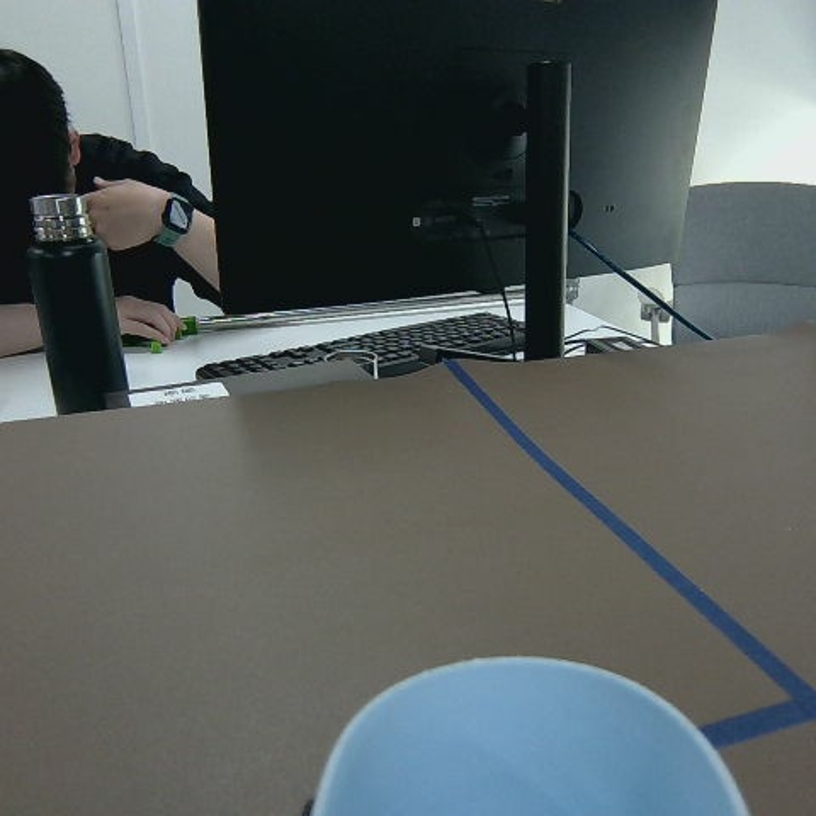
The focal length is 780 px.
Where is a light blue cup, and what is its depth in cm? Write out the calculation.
Position in the image: (495, 735)
Endpoints: (340, 736), (702, 736)
Span in pixels = 702 - 340 = 362 px
True span ~ 7.6 cm
Depth = focal length * true span / span in pixels = 780 * 7.6 / 362 = 16.4 cm
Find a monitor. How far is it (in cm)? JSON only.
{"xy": [368, 128], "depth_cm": 66.5}
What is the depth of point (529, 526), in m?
0.392
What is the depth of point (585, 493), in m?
0.425
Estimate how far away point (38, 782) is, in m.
0.244
